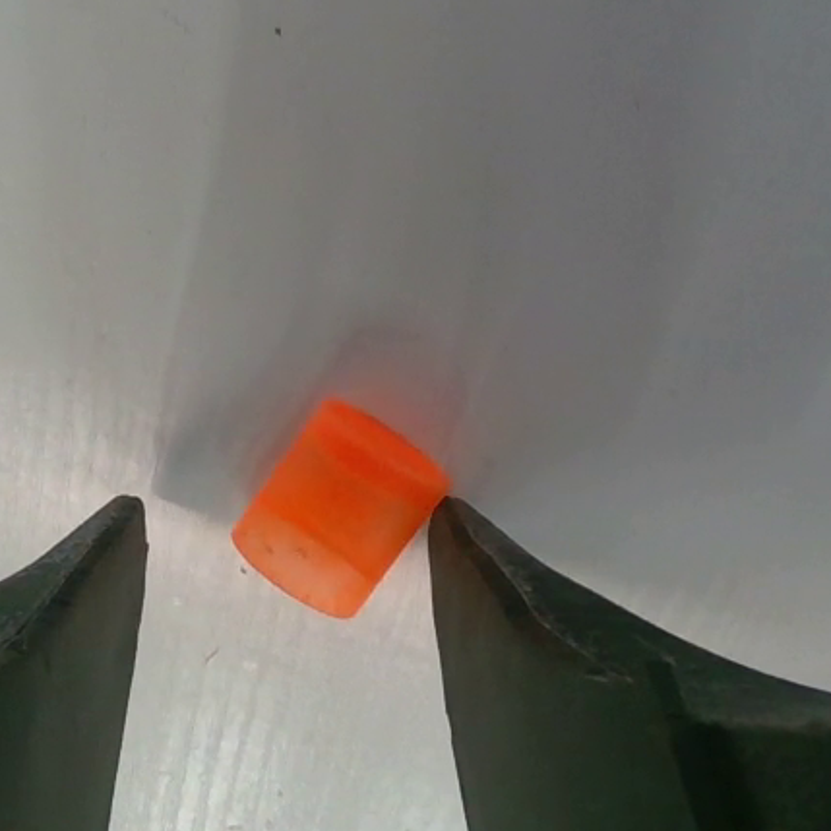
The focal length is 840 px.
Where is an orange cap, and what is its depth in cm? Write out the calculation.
Position in the image: (349, 494)
Edge pixels: (282, 587), (395, 432)
Apparent size = sqrt((395 - 282)^2 + (587 - 432)^2) = 192 px
Actual size ≈ 3.3 cm
Depth = focal length * actual size / apparent size = 840 * 3.3 / 192 = 14.4 cm
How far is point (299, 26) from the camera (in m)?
0.128
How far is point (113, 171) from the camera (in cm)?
14.0
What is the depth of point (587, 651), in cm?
8.2
